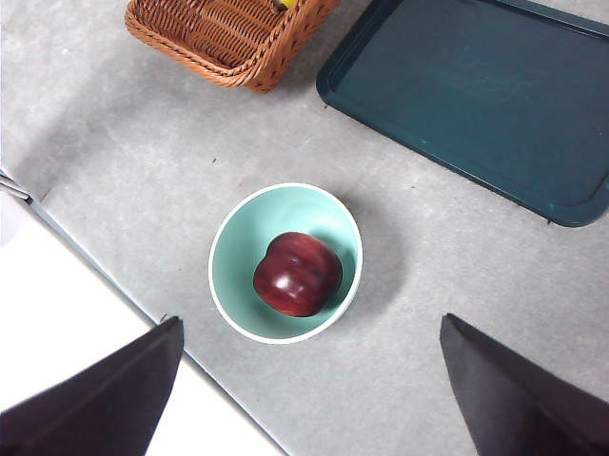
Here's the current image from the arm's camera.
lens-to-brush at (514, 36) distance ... no brush visible
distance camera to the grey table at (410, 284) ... 33 centimeters
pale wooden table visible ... no
